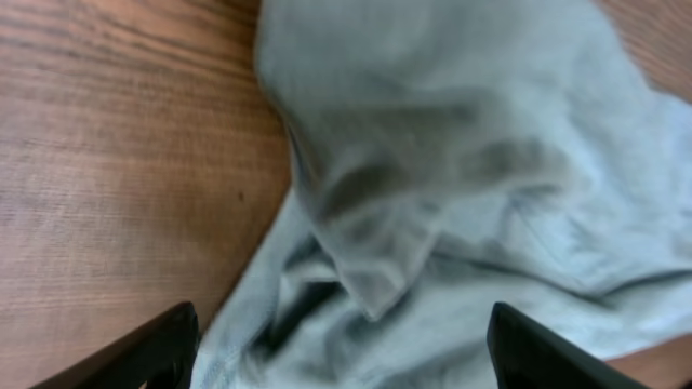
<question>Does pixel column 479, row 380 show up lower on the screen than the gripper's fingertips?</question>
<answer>yes</answer>
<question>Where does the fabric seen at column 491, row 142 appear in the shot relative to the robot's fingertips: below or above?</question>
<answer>above</answer>
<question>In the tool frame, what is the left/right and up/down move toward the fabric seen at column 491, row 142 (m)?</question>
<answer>0.052 m right and 0.035 m up</answer>
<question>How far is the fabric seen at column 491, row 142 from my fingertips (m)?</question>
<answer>0.079 m</answer>
